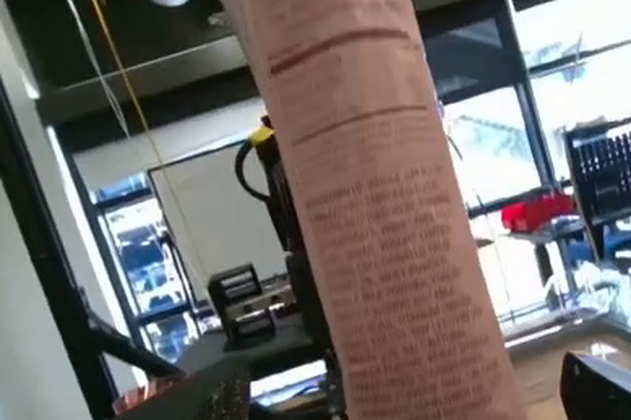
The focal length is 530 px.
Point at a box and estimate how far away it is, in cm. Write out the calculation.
Location: (396, 317)
Opposite edges: (322, 300), (477, 256)
Size in pixels = sqrt((477 - 322)^2 + (300 - 256)^2) = 161 px
Actual size ≈ 4.3 cm
Distance = focal length * actual size / size in pixels = 530 * 4.3 / 161 = 14.2 cm
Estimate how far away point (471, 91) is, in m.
3.58
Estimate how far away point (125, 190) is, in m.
3.66
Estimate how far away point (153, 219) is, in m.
3.60
